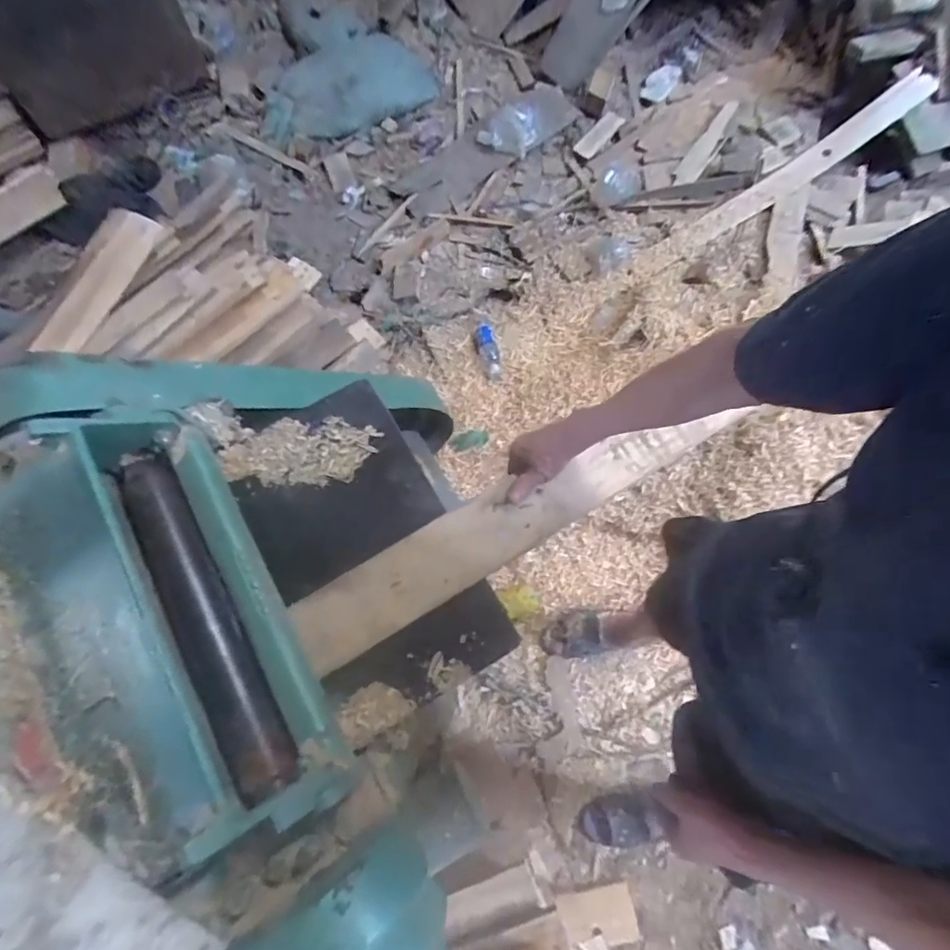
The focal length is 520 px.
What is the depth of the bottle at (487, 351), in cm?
150.7
